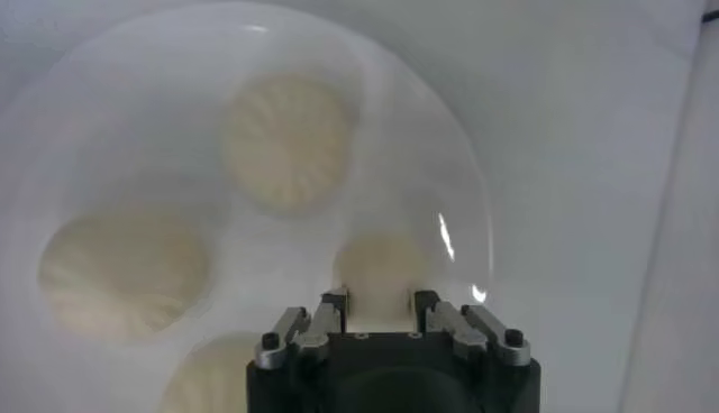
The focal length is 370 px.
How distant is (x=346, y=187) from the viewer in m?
0.252

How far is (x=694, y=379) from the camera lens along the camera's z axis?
0.293 metres

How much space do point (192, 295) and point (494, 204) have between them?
225mm

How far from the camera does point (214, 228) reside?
0.234m

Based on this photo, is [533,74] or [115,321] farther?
[533,74]

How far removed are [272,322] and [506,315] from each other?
18.4 centimetres

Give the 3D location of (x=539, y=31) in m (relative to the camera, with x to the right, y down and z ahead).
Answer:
(0.140, -0.143, 0.289)

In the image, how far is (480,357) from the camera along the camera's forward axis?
0.487 ft

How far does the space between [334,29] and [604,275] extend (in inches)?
11.84

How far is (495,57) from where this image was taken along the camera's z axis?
0.921 ft

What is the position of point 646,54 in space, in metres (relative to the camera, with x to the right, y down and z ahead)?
(0.246, -0.138, 0.317)

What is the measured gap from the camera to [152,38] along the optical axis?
0.202m

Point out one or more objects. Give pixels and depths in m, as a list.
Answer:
- plate (146, 66): 0.206 m

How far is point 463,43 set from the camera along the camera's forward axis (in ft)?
0.895

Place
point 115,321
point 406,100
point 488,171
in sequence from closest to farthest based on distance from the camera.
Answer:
point 115,321
point 406,100
point 488,171

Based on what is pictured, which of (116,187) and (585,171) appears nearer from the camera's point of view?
(116,187)

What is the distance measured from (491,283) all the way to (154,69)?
0.273 m

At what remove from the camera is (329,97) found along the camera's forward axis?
23.8 centimetres
